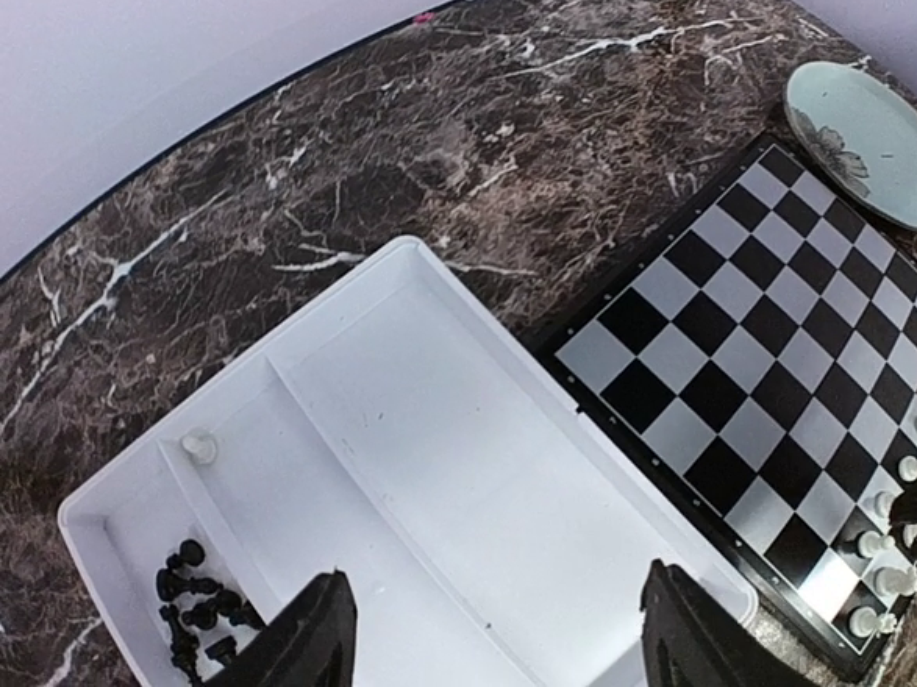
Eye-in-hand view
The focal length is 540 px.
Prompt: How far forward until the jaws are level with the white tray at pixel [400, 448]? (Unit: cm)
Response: 16.4 cm.

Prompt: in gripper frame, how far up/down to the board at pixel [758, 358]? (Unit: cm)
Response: 5.3 cm down.

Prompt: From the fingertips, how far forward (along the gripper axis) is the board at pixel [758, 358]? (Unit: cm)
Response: 19.0 cm.

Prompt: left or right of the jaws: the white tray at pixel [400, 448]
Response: Left.

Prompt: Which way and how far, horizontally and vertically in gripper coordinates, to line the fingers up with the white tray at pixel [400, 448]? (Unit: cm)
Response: 4.9 cm left / 9.3 cm down.

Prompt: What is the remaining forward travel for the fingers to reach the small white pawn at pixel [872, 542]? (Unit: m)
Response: 0.098 m.

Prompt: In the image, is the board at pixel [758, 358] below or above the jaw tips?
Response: Above.

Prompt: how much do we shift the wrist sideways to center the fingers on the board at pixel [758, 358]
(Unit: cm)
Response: 15.6 cm right.

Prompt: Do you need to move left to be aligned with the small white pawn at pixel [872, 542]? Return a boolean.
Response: False

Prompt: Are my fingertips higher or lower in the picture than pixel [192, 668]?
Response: Higher.

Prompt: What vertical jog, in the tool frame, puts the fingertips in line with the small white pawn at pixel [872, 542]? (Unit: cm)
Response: 12.7 cm down.

